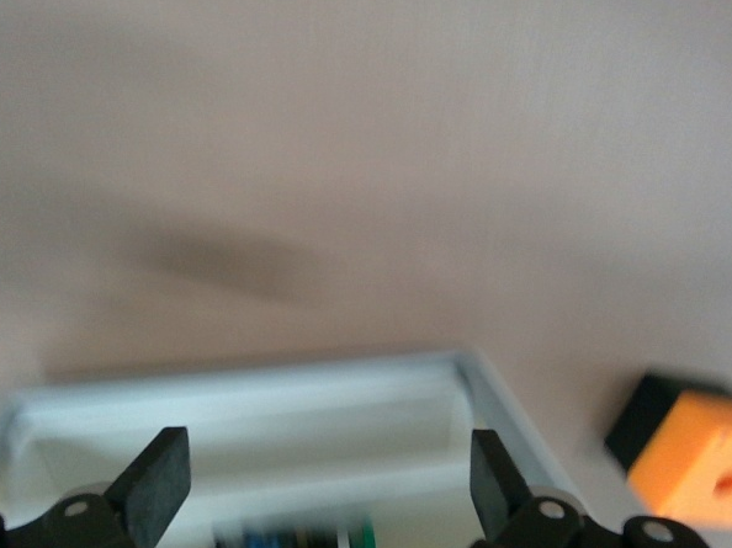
Range to the spot at pixel 176,403? -> 26.9 cm
59 cm: is the spot at pixel 637,304 farther than that from the camera? Return a boolean. -> False
Does the spot at pixel 404,196 or the spot at pixel 650,458 sit farther from the camera? -> The spot at pixel 650,458
I'm wondering how far the spot at pixel 9,42 is from the spot at pixel 355,450. -> 27.4 cm
Could you check which is nearer to the camera, the spot at pixel 355,450 or the spot at pixel 9,42? -> The spot at pixel 9,42
How far back from the lens is the spot at pixel 700,70? -> 25.2 cm
